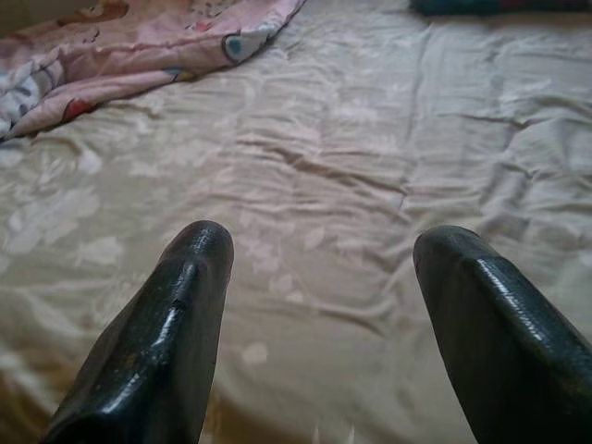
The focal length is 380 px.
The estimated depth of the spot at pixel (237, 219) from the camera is 44.8 cm.
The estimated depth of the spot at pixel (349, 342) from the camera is 32.6 cm.
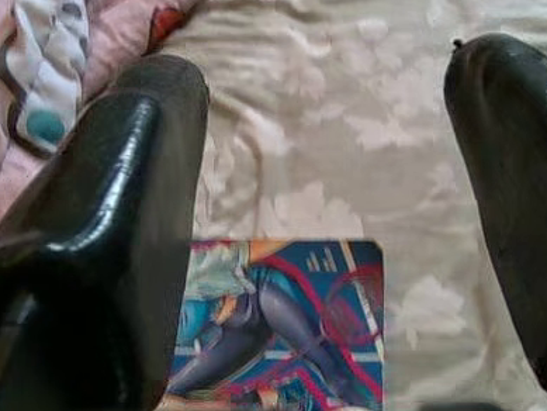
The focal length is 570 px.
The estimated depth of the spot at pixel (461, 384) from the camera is 34.1 cm.
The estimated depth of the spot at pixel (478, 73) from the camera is 8.1 cm.
